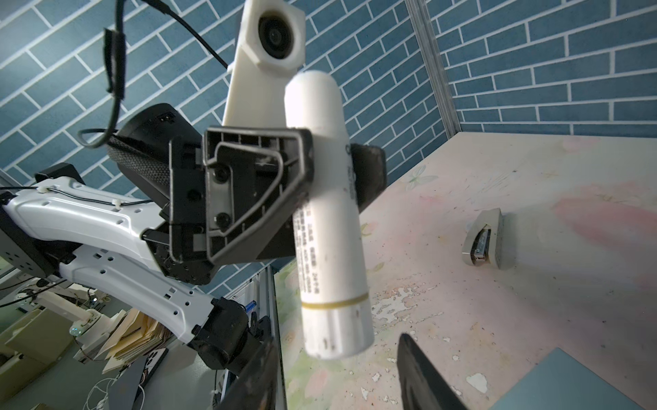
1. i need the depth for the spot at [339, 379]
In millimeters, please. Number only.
356
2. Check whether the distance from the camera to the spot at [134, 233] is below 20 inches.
Yes
